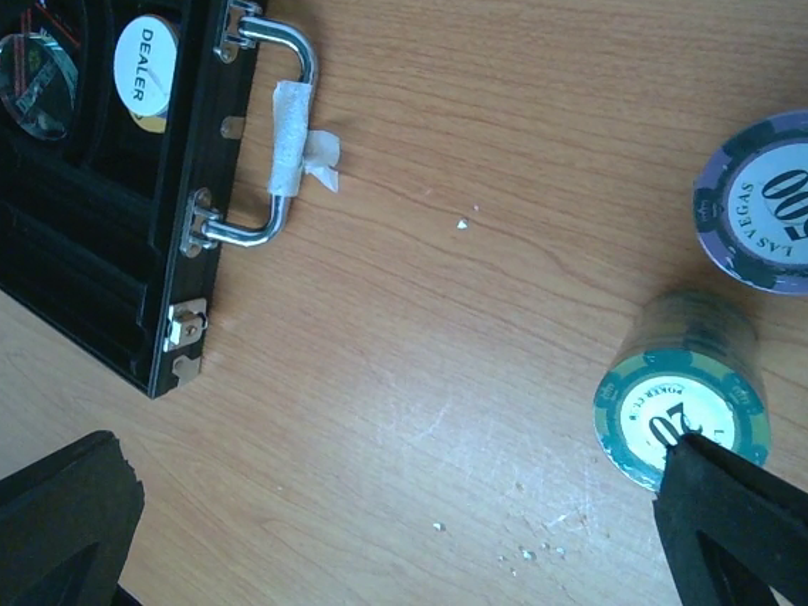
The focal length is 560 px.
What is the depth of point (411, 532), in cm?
26.6
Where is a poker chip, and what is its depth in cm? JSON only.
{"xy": [767, 193], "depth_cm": 12.2}
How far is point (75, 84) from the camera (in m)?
0.323
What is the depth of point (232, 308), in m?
0.302
